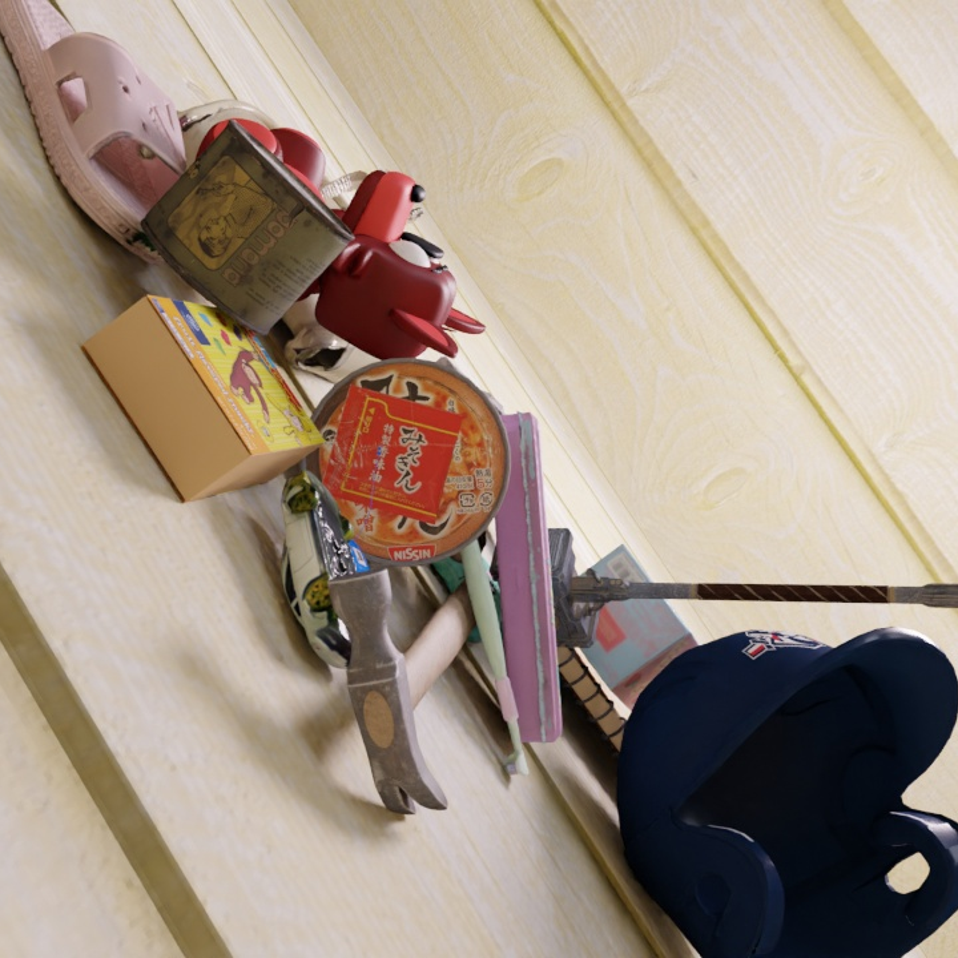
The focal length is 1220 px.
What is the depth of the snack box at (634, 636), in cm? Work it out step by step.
Edge pixels: (586, 570), (661, 671)
Physical span: about 10.1 cm
Apparent span = sqrt((661 - 586)^2 + (671 - 570)^2) = 126 px
Distance from the camera = focal length * physical span / apparent span = 1220 * 10.1 / 126 = 97.8 cm
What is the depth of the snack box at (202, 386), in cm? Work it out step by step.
Edge pixels: (142, 298), (264, 483)
Physical span: about 11.2 cm
Apparent span = sqrt((264 - 142)^2 + (483 - 298)^2) = 222 px
Distance from the camera = focal length * physical span / apparent span = 1220 * 11.2 / 222 = 61.5 cm
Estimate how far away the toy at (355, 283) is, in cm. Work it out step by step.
Edge pixels: (243, 118), (404, 358)
Physical span: about 18.5 cm
Apparent span = sqrt((404 - 243)^2 + (358 - 118)^2) = 289 px
Distance from the camera = focal length * physical span / apparent span = 1220 * 18.5 / 289 = 78.1 cm
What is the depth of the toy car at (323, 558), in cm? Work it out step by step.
Edge pixels: (318, 483), (318, 657)
Physical span: about 8.7 cm
Apparent span = 657 - 483 = 174 px
Distance from the camera = focal length * physical span / apparent span = 1220 * 8.7 / 174 = 61.0 cm
